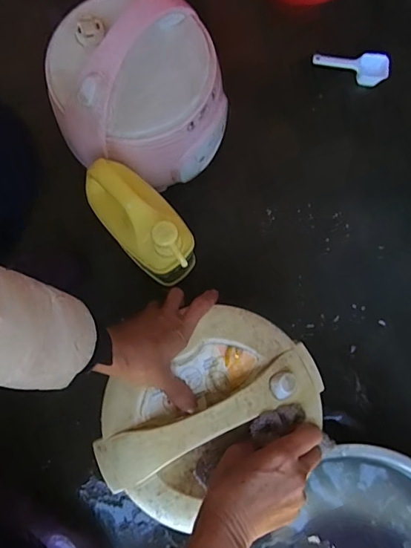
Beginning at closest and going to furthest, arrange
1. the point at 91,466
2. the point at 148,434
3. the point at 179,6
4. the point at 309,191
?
the point at 148,434 → the point at 179,6 → the point at 91,466 → the point at 309,191

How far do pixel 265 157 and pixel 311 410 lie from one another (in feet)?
1.477

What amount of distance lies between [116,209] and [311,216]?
347 mm

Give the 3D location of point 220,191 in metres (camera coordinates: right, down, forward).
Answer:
(0.025, -0.138, 0.726)

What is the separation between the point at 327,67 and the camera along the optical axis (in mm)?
760

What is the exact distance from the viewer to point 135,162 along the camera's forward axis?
56.1 centimetres

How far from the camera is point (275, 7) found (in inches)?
30.21

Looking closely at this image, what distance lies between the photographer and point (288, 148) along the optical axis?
753mm

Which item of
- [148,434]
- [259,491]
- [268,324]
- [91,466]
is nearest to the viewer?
[259,491]

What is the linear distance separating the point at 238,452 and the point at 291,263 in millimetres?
373

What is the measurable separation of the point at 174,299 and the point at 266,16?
0.591 m

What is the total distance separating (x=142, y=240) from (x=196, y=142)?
0.166 meters

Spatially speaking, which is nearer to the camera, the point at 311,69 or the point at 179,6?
the point at 179,6

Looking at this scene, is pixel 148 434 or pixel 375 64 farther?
pixel 375 64

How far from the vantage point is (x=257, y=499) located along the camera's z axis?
371mm

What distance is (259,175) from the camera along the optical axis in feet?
2.431

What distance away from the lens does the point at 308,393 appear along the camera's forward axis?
0.462m

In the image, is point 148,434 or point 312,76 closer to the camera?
point 148,434

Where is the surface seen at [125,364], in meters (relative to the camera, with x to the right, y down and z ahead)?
(-0.070, 0.078, 0.377)

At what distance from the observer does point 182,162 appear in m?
0.595

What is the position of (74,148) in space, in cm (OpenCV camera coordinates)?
(-16.9, -16.2, 56.1)

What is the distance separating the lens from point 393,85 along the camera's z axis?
0.770 metres

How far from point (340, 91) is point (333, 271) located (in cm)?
32.2
